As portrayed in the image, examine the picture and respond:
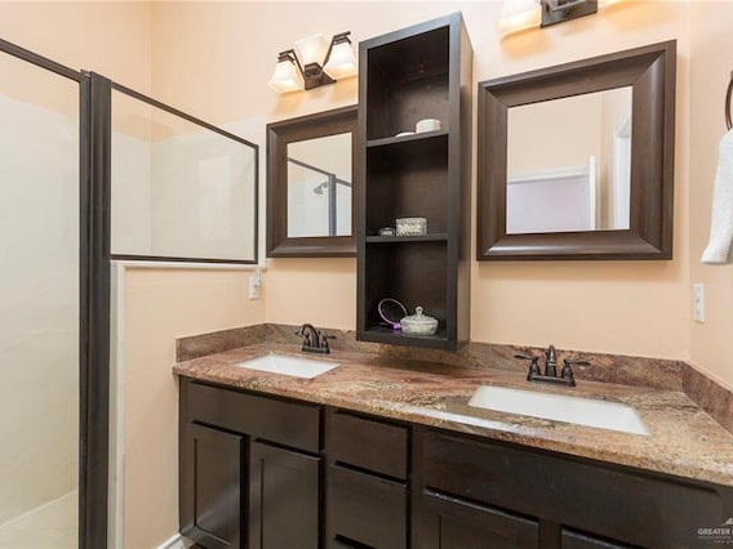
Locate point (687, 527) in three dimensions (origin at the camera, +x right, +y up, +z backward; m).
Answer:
(0.72, -0.57, -0.84)

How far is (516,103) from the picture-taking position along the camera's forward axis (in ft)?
4.93

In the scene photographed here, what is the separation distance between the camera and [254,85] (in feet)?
6.97

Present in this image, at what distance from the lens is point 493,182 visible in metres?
1.53

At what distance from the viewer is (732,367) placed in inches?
39.3

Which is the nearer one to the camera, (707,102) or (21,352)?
(707,102)

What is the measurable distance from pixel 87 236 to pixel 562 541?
1.79 metres

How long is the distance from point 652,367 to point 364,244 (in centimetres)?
116

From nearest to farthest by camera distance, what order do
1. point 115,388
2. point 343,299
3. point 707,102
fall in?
point 707,102
point 115,388
point 343,299

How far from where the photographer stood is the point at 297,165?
6.61ft

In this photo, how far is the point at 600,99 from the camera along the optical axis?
4.58 ft

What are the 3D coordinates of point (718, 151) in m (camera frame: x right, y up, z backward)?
(0.98, 0.34, -1.04)

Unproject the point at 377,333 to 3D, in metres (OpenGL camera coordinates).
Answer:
(0.04, -0.25, -1.56)

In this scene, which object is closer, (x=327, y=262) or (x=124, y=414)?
(x=124, y=414)

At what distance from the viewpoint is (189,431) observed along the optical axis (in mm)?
1558

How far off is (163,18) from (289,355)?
2.44m

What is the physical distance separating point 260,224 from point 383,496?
5.05ft

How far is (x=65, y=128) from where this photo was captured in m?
1.49

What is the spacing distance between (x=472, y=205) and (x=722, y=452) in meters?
1.07

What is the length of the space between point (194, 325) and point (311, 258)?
668mm

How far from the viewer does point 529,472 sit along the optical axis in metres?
0.97

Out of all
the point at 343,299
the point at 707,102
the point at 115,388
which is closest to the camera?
the point at 707,102
